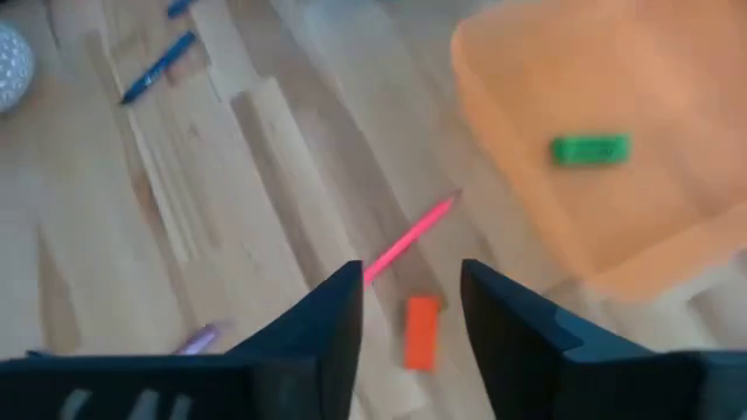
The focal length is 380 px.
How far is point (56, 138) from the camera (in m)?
0.336
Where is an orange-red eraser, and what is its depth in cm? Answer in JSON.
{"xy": [421, 327], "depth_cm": 26.1}
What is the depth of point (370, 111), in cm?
30.2
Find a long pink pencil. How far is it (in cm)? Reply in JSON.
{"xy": [439, 210], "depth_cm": 27.4}
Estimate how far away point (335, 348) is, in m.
0.067
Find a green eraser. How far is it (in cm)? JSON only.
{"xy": [598, 149], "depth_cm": 26.0}
